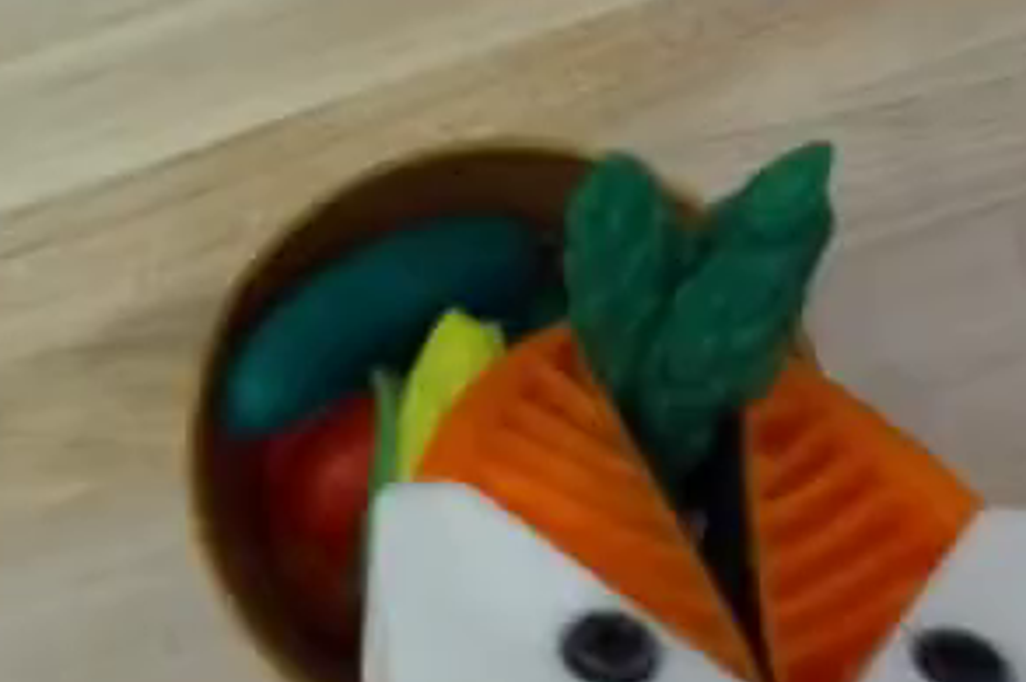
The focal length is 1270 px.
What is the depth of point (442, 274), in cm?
31.6
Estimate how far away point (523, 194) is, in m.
0.332
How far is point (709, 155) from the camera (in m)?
0.408
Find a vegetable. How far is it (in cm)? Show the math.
Location: (460, 264)
Edges: (222, 390), (530, 231)
Apparent size = sqrt((530 - 222)^2 + (390 - 231)^2) = 347 px
Actual size: about 8.8 cm
Distance = focal length * actual size / apparent size = 1270 * 8.8 / 347 = 32.2 cm
